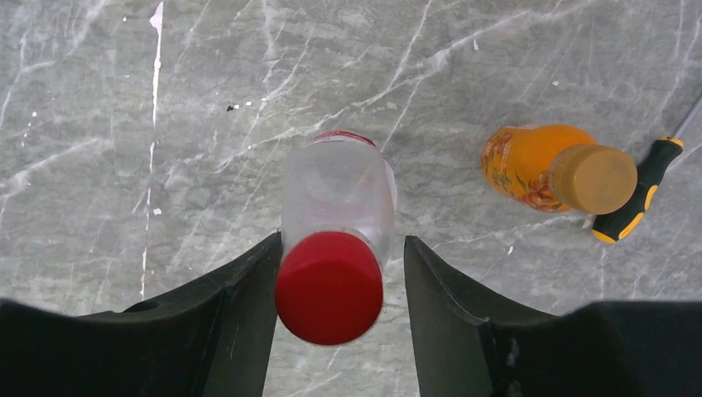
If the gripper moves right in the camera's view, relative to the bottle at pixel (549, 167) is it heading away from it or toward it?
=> toward it
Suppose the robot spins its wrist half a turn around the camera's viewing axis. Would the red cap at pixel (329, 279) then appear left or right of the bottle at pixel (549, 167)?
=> right
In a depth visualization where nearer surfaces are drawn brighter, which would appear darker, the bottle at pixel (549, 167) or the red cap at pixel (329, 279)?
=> the bottle
